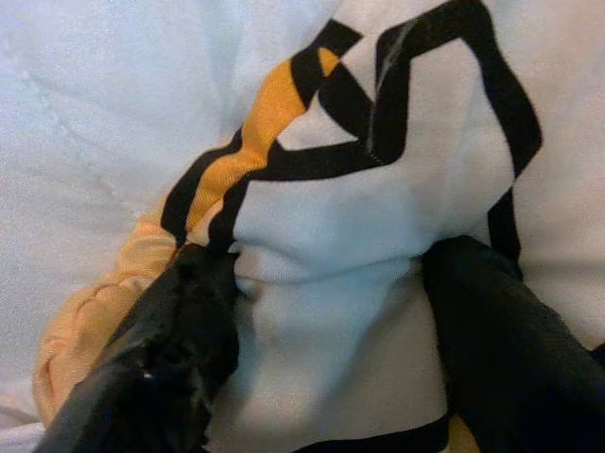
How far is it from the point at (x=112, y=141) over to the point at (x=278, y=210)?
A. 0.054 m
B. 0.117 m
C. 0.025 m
A. 0.054 m
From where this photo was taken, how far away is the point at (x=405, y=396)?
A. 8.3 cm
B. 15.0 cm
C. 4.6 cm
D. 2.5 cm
A. 8.3 cm
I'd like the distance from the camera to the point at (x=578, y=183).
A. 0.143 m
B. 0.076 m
B. 0.076 m
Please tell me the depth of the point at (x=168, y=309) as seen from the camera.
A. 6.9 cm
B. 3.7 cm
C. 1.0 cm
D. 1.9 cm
A. 6.9 cm
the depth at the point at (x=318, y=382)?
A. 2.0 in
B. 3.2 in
B. 3.2 in
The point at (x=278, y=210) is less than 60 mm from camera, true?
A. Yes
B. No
B. No
